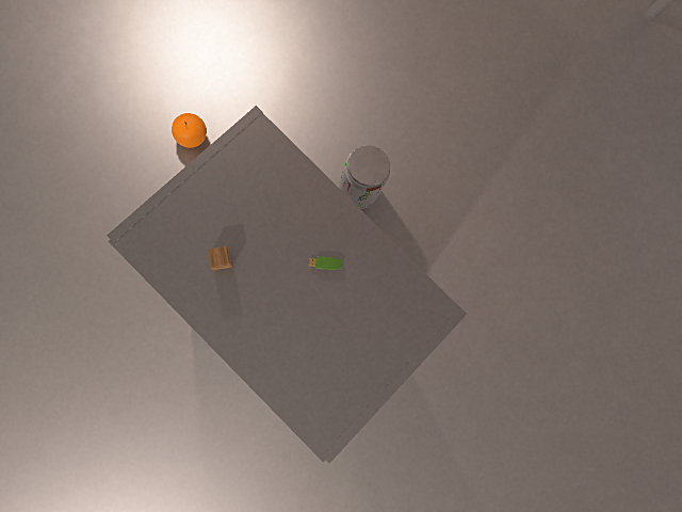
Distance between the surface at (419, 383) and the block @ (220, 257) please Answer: 23.2 in.
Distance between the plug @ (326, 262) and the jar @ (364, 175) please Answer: 14.7 in.
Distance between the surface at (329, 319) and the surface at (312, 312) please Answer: 0.8 in.
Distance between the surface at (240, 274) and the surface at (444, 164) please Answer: 25.6 in.
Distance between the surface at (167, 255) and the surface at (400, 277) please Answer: 9.8 in.
